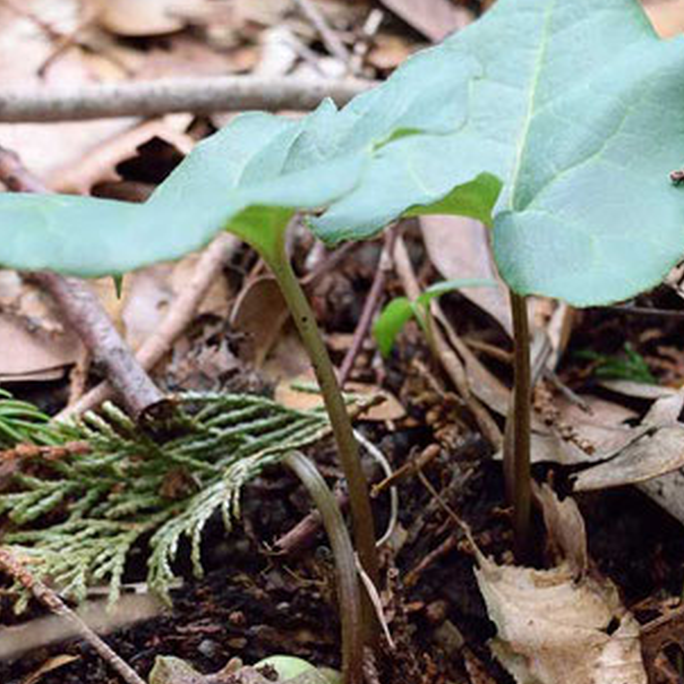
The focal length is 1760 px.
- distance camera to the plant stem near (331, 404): 29.3 cm.
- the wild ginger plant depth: 28.3 cm.
